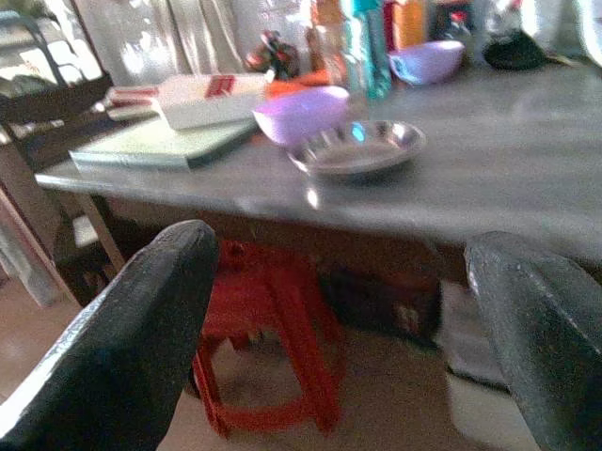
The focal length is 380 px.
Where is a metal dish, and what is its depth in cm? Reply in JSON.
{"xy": [354, 149], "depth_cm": 47.5}
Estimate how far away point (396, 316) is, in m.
1.060
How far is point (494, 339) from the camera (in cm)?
9.0
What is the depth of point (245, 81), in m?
0.706
